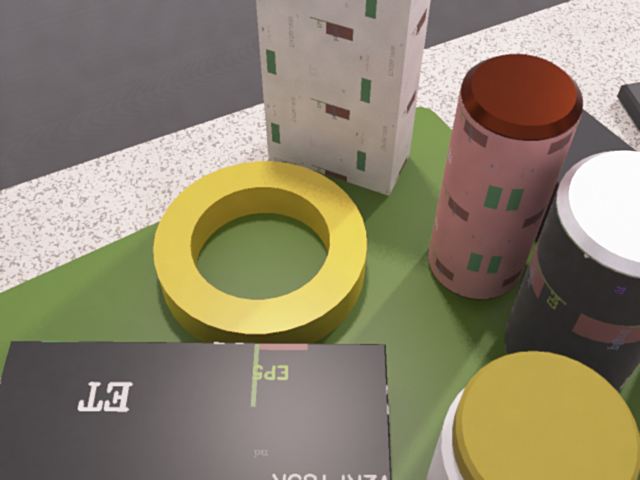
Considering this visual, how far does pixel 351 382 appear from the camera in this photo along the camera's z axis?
36.4 centimetres

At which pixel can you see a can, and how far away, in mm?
(586, 272), 316 mm

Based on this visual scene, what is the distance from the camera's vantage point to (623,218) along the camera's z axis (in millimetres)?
314

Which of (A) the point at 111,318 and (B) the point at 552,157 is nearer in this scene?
(B) the point at 552,157

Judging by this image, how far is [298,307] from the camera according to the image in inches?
15.89

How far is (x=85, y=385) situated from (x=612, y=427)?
0.746 ft

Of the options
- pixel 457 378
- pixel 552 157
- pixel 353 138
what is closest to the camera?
pixel 552 157

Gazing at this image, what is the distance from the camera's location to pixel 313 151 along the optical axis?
475 mm

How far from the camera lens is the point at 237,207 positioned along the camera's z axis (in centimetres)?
46.1

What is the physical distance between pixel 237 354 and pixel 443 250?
12.2cm

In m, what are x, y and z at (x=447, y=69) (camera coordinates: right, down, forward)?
(0.088, -0.118, 0.545)

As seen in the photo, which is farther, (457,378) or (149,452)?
(457,378)

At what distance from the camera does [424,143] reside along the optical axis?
1.653 ft

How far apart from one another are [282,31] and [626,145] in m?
0.197

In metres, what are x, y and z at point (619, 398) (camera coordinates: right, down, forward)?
(0.110, 0.058, 0.290)

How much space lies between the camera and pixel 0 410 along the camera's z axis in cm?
35.6

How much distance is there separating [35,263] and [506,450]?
0.954ft

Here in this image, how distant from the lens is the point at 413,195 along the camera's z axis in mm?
478
